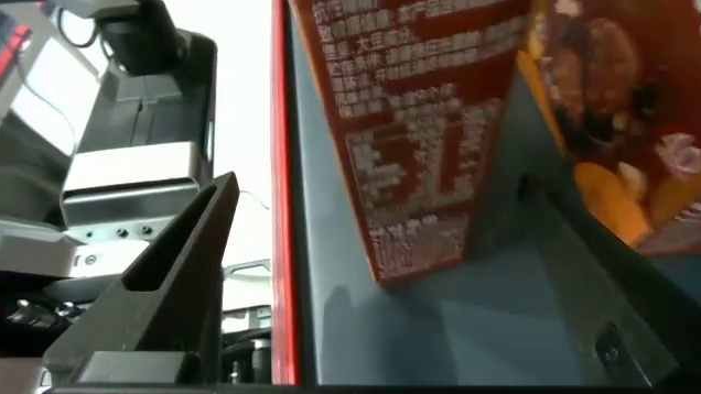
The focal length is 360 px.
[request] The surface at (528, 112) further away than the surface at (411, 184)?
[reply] yes
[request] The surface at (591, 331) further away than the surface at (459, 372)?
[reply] no
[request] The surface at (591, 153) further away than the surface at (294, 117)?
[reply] no
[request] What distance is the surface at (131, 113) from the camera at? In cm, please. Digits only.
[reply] 40.9
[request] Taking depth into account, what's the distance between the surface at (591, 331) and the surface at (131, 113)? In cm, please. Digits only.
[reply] 46.4
